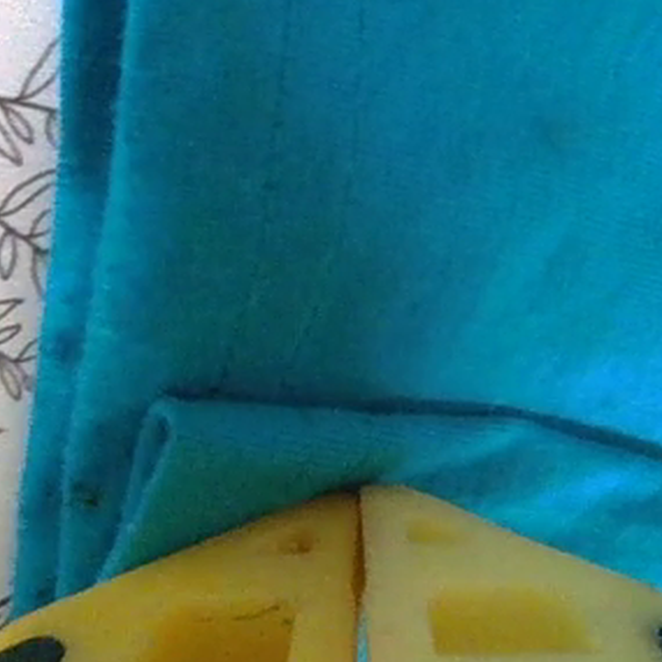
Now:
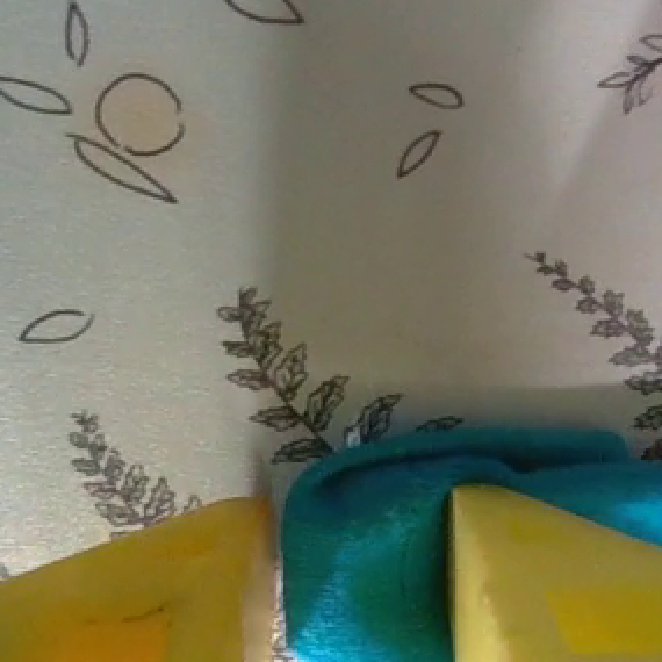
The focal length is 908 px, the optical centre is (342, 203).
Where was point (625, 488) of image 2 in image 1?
moved
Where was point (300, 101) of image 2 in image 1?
out of view
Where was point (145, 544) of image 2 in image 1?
on the gripper
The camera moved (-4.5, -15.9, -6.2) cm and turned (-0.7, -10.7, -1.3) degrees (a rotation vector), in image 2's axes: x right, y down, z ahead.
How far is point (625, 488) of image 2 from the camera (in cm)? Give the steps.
Match in image 1: it moved, so can't triangulate
Depth by eye ≈ 9.1 cm
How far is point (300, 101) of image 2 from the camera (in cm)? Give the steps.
Match in image 1: out of view, so can't triangulate
Depth by eye ≈ 7.9 cm
